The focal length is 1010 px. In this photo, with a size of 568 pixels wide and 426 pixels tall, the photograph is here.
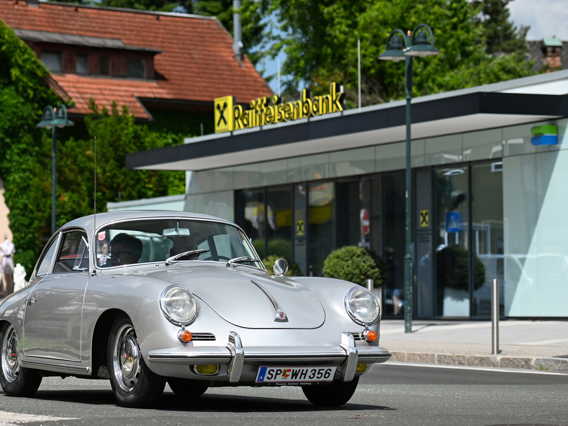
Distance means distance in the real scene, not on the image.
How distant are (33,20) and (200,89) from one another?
25.0 feet

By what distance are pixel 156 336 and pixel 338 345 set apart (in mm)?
1273

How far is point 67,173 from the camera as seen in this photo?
35.8 m

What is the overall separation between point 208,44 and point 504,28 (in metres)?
28.0

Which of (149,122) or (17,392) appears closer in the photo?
(17,392)

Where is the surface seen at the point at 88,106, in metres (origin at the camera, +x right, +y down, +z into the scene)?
(-7.49, -4.09, 38.86)

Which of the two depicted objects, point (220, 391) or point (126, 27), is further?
point (126, 27)

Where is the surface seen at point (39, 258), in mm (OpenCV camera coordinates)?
(-2187, 409, 9066)

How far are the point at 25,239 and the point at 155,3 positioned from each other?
24.4 m

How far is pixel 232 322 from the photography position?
679 centimetres

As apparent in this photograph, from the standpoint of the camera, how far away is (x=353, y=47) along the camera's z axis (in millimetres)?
43705

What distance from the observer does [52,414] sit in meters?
6.74

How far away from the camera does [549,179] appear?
2011cm

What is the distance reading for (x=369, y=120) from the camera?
2190 centimetres

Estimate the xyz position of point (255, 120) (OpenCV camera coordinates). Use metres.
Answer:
(-0.74, -2.42, 26.40)

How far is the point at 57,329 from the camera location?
25.9 ft

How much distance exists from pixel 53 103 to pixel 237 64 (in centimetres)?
1063

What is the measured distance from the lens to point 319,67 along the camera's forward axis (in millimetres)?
46291

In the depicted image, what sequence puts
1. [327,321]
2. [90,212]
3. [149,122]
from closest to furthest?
[327,321], [90,212], [149,122]

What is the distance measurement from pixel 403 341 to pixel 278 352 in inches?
391

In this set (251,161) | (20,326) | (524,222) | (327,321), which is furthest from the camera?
(251,161)

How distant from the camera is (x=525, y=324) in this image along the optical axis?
19261 mm

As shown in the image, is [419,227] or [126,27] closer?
[419,227]
